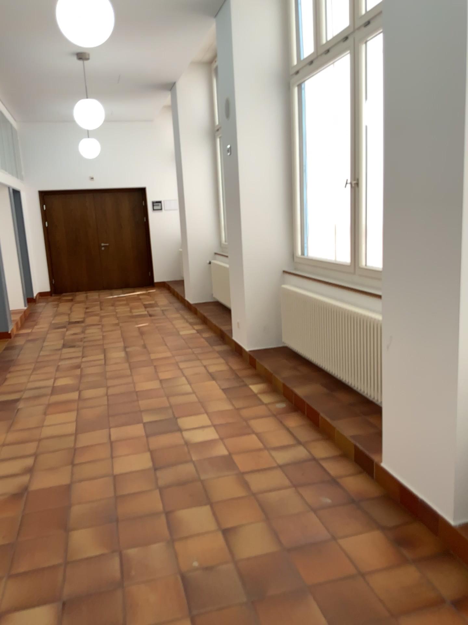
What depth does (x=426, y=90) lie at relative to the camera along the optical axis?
221 centimetres

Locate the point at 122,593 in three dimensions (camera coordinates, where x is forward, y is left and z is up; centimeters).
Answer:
(215, 46, -120)

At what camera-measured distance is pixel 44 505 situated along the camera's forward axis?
2.82 m

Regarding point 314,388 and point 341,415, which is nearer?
point 341,415

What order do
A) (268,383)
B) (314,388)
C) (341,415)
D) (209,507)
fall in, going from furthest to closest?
(268,383) → (314,388) → (341,415) → (209,507)

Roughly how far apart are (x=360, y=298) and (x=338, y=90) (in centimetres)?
173

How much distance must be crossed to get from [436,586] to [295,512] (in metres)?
0.75

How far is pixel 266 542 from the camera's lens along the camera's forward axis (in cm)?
243

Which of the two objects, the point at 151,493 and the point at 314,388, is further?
the point at 314,388

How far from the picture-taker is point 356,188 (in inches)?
159

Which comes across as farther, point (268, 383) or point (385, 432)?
point (268, 383)

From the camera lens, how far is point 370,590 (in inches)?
82.8

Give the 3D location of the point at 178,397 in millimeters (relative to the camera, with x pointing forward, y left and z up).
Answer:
(4359, 465, -779)

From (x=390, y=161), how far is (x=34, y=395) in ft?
11.6

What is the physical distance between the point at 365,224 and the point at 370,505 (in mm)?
2148

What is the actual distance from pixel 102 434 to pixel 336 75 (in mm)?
3361

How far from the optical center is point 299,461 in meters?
3.17

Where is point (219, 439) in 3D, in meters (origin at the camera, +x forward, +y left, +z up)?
(3.53, 0.09, -0.91)

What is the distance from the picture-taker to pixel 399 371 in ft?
8.70

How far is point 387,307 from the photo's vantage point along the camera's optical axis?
2742mm

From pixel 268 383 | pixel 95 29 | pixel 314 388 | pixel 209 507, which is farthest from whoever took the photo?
pixel 268 383

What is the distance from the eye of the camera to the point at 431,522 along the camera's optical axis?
247 centimetres

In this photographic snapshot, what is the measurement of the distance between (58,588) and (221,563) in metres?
0.70
